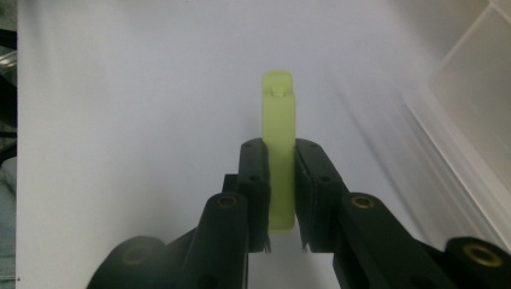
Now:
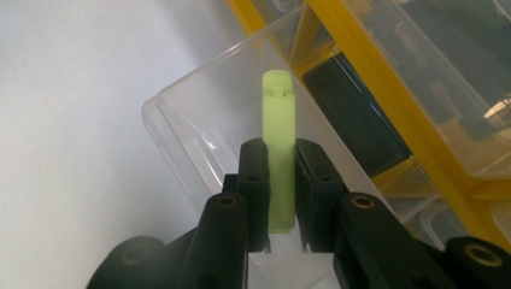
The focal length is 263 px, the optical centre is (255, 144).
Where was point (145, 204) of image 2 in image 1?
hidden
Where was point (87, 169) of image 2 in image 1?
[246, 122]
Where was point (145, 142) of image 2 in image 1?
[324, 97]
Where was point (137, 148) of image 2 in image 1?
[314, 104]
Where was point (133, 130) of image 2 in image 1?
[308, 81]
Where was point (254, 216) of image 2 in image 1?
on the gripper
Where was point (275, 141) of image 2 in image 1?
moved
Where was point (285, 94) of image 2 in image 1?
moved
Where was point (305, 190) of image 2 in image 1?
on the gripper
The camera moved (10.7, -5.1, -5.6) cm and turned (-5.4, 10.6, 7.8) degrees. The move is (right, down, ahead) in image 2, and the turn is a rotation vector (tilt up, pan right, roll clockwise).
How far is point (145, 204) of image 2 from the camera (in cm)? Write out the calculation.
Same point in image 1: hidden, so can't triangulate
Estimated depth ≈ 22.4 cm
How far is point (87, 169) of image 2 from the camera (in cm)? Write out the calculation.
Same point in image 1: (246, 122)
Lens distortion: small
With the camera's turn undone = (246, 122) rotated by (5.4, -10.6, -7.8) degrees = (191, 101)
Parallax in x = 191 - 87 = 104 px
Pixels from centre = 191 - 255 = -64 px
Depth = (focal length × move right - pixels from centre × move ahead) / parallax = (263 × 10.7 - (-64) × (-5.6)) / 104 = (2814.1 - 358.4) / 104 = 2455.7 / 104 = 23.6 cm
